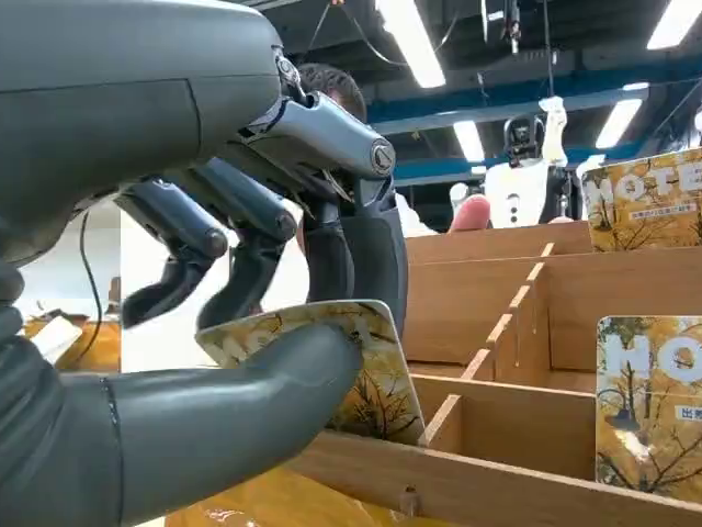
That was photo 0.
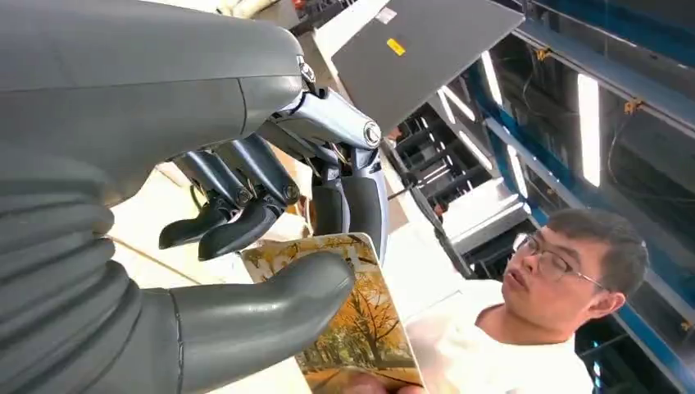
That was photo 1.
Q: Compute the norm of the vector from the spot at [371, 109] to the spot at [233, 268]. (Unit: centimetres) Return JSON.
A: {"result_cm": 32}
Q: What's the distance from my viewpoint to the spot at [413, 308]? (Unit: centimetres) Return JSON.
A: {"result_cm": 53}
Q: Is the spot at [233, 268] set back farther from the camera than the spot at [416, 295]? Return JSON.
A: {"result": false}
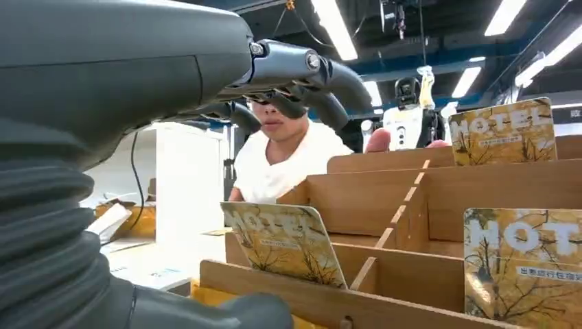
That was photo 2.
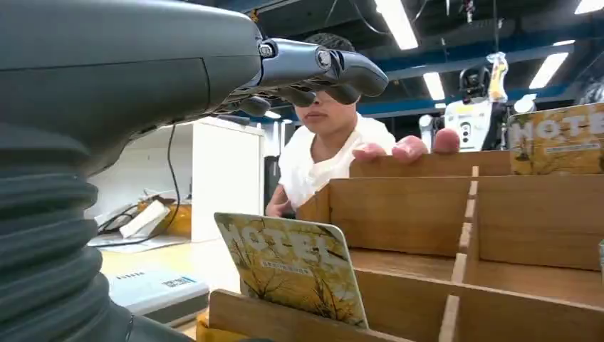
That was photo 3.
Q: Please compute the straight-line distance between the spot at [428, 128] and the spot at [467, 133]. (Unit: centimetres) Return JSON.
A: {"result_cm": 23}
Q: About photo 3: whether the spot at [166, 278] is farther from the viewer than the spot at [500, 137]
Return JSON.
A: {"result": false}
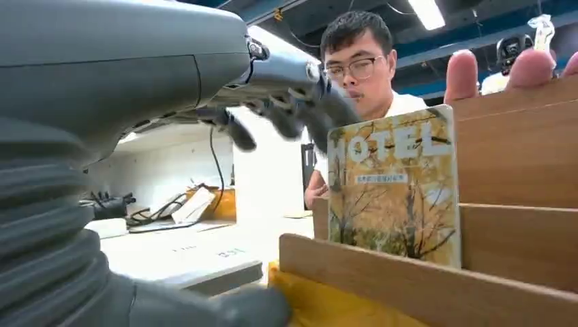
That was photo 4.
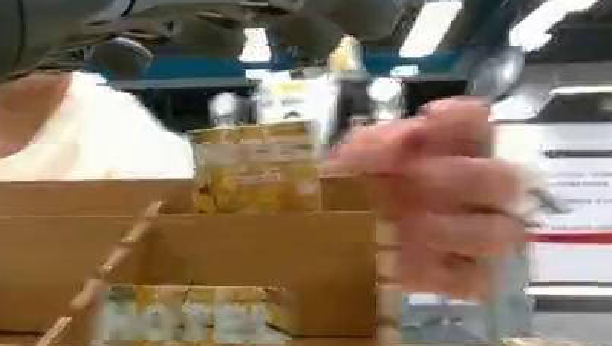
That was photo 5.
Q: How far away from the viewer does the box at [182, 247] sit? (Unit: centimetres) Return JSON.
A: {"result_cm": 27}
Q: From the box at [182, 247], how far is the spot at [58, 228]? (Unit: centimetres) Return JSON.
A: {"result_cm": 5}
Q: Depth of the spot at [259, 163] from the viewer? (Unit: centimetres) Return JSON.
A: {"result_cm": 27}
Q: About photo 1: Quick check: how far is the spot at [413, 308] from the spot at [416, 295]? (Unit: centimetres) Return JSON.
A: {"result_cm": 3}
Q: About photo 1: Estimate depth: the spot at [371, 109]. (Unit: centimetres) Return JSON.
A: {"result_cm": 58}
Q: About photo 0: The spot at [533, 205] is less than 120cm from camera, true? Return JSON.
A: {"result": false}
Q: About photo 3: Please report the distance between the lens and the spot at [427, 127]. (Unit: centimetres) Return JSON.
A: {"result_cm": 186}
